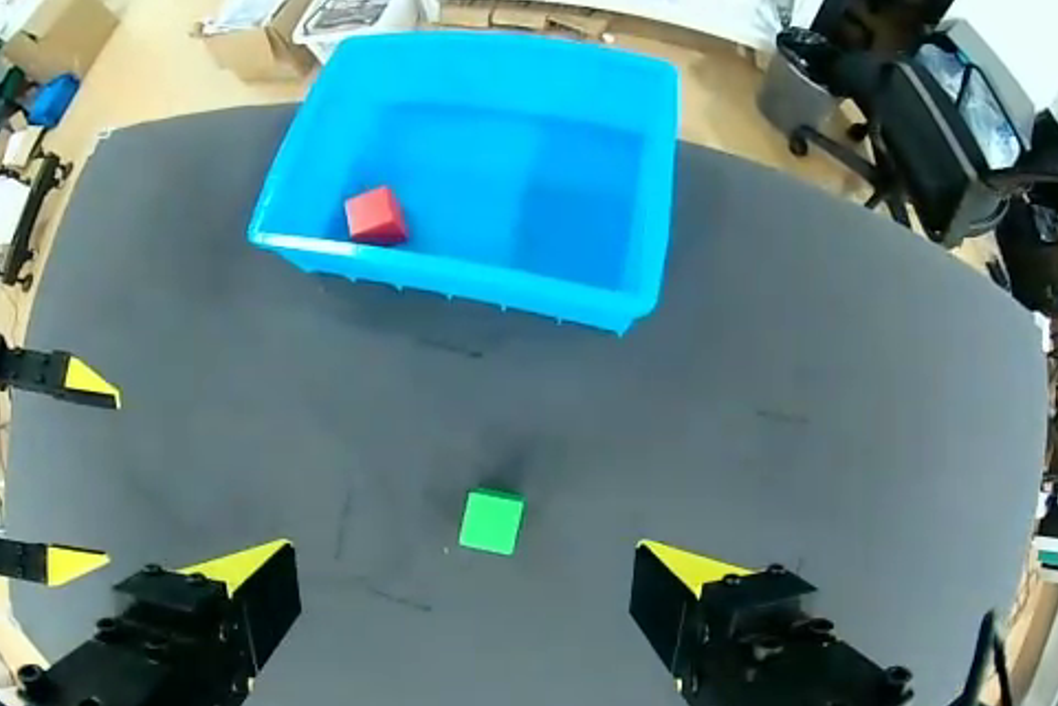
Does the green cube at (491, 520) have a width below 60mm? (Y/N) Y
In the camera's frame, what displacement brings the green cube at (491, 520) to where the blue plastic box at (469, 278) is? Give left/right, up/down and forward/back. 11mm to the left, then 120mm up, then 24mm back
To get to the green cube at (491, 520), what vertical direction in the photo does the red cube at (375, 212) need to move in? down
